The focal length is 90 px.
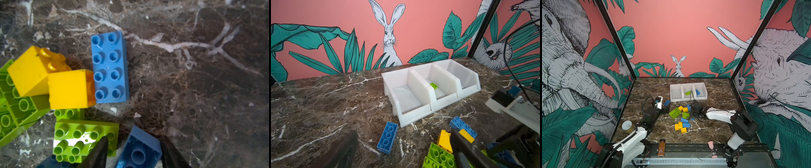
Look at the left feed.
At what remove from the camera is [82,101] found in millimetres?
87

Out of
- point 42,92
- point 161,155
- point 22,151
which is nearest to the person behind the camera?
point 161,155

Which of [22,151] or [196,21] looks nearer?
[196,21]

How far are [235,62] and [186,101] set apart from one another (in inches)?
2.28

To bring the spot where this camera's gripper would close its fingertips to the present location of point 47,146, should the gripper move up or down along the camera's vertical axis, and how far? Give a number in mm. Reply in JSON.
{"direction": "down", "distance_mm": 25}

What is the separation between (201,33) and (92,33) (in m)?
0.120

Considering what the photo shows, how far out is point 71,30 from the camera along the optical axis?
119 mm

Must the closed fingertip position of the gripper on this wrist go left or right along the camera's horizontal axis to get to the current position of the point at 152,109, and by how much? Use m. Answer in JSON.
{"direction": "right", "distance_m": 0.022}

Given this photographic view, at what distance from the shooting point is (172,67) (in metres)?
0.101

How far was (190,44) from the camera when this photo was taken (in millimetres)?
98

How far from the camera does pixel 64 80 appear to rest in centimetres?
8.9

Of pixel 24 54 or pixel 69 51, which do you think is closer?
pixel 24 54

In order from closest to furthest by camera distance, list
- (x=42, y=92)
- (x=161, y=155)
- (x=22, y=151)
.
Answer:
1. (x=161, y=155)
2. (x=42, y=92)
3. (x=22, y=151)

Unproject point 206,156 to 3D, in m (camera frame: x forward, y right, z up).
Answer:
(0.098, 0.075, -0.067)

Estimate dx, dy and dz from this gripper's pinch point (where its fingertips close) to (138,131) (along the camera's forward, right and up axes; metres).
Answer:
(0.002, 0.007, 0.009)

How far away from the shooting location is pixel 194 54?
0.321 ft

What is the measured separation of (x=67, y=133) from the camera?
3.86 inches

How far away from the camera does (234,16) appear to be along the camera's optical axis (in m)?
0.092

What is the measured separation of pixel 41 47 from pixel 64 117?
0.094 metres

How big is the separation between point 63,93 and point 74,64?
4.4 centimetres

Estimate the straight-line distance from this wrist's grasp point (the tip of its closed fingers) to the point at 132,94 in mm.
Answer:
45

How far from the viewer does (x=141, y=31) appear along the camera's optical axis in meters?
0.105

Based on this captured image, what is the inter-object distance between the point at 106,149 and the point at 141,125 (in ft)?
0.139

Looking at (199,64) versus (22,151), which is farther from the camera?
(22,151)

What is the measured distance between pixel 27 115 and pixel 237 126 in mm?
231

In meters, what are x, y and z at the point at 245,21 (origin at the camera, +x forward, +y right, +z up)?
(0.090, 0.107, 0.058)

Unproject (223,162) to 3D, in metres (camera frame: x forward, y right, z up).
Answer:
(0.095, 0.092, -0.071)
